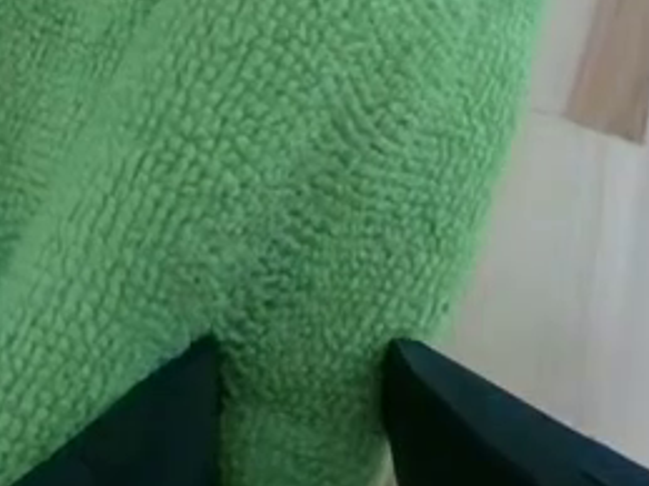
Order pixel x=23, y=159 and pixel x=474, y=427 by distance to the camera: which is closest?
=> pixel x=474, y=427
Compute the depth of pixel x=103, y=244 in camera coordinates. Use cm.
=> 9.4
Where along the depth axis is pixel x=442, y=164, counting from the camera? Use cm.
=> 10.9
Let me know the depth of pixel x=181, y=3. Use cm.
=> 10.2
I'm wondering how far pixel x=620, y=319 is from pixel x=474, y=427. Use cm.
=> 4.6
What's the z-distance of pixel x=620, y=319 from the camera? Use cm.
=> 11.8
